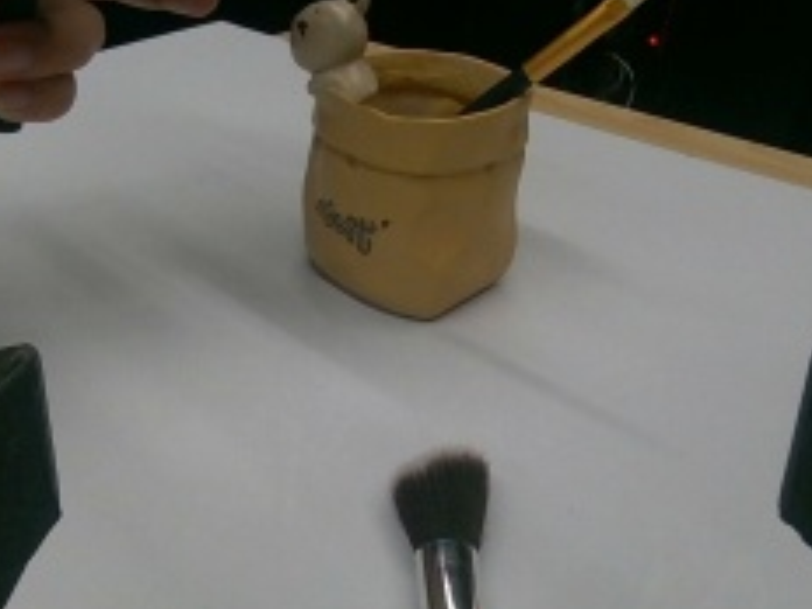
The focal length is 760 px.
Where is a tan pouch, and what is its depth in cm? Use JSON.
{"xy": [414, 169], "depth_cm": 24.7}
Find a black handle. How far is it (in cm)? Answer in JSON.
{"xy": [15, 5], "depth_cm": 22.5}
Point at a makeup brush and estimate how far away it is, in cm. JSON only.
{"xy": [442, 484], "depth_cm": 19.8}
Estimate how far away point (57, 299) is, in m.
0.297
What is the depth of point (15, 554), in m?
0.082
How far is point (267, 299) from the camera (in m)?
0.298
